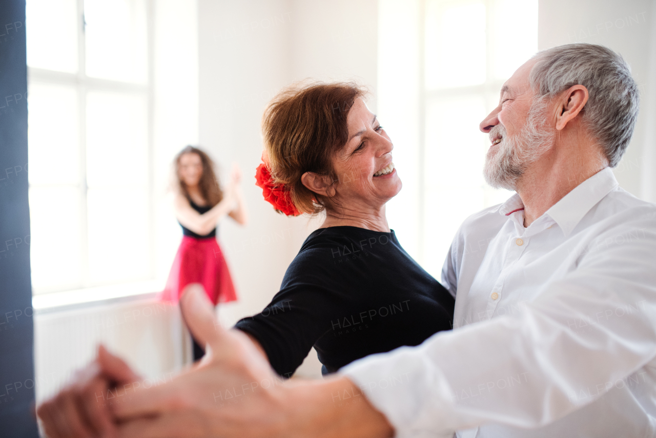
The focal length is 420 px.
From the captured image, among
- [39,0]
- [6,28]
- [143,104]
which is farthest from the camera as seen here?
[143,104]

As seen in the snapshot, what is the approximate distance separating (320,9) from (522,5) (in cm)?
184

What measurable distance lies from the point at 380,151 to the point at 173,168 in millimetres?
2625

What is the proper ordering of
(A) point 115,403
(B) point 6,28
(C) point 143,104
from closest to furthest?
(A) point 115,403 → (B) point 6,28 → (C) point 143,104

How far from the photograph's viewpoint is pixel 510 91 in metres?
1.31

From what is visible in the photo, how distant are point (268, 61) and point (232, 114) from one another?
71 cm

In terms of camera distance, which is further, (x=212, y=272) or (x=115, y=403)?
(x=212, y=272)

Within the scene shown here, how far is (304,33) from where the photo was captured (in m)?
4.25

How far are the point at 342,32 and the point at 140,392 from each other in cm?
404

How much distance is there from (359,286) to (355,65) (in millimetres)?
3176

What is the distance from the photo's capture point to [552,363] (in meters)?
0.56

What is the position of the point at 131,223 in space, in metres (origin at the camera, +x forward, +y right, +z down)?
(4.01, -1.89, 0.05)

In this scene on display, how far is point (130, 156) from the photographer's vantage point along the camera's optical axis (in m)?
4.03

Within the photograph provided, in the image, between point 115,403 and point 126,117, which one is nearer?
point 115,403

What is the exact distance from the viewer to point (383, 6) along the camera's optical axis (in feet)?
12.2

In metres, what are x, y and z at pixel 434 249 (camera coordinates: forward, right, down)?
(3.92, 1.01, 0.29)

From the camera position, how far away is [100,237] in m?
3.80

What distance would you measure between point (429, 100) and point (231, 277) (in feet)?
8.05

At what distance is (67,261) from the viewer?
3.63 m

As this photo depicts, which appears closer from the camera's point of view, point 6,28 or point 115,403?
point 115,403

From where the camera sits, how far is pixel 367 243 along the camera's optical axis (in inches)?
49.7

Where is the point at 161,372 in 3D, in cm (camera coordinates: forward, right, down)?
(368, -147, 136)

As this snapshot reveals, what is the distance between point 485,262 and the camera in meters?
1.30
